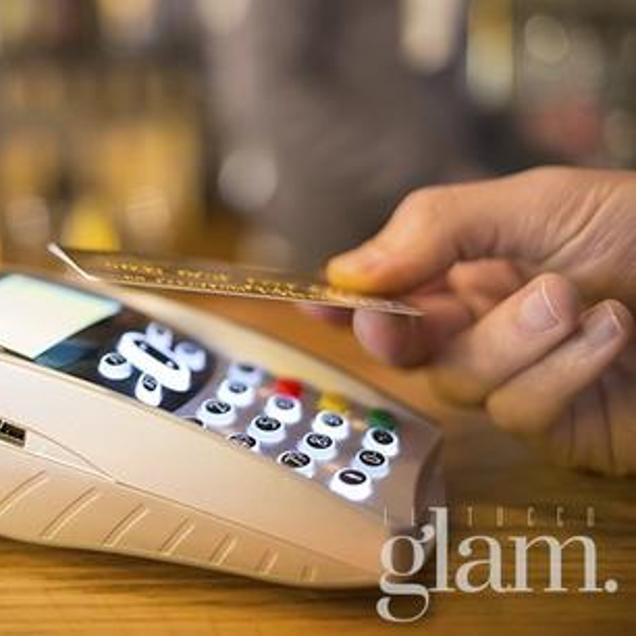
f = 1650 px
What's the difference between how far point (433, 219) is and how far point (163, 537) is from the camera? 0.066 meters
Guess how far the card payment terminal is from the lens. 0.350 meters
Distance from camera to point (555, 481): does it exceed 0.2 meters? yes
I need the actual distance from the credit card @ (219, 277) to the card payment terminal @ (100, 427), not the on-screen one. 0.062 meters
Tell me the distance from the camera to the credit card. 0.395 meters
